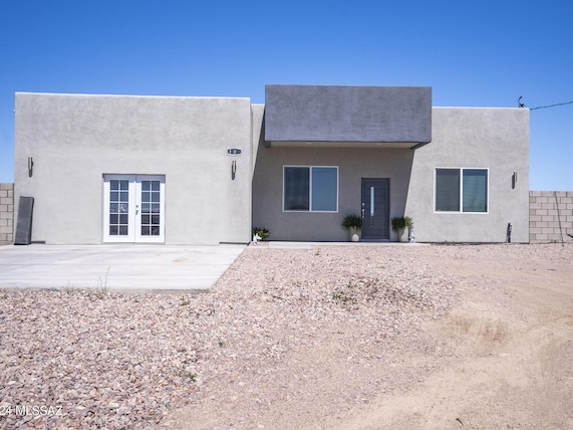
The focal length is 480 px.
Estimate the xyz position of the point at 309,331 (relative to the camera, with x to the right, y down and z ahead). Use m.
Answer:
(0.24, 1.22, 5.00)

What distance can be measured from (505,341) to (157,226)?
10311 mm

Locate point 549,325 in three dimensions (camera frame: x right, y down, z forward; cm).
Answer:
(294, 123, 527)

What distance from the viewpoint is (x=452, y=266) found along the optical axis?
9226 mm

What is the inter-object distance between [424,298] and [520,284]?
6.84ft

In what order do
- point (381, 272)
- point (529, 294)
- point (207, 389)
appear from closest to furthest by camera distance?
1. point (207, 389)
2. point (529, 294)
3. point (381, 272)

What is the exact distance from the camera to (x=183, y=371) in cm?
384

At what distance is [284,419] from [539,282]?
590 cm

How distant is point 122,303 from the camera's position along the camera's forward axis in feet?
18.4

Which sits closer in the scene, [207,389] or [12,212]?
[207,389]

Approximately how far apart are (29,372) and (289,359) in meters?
2.06

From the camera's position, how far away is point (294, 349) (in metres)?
4.48

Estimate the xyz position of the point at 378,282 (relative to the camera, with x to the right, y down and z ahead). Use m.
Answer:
(1.36, 1.00, 6.99)

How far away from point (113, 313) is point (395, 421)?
3.29 m

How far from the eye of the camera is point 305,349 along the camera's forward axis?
14.7 ft

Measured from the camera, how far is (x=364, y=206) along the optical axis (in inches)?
597

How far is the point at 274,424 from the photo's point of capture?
315 cm

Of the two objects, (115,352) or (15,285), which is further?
(15,285)

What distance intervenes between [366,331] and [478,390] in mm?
1511

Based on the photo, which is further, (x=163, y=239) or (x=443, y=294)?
(x=163, y=239)

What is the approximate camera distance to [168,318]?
199 inches

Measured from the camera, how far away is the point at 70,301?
565cm

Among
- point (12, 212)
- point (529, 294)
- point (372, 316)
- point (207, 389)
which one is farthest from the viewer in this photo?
point (12, 212)
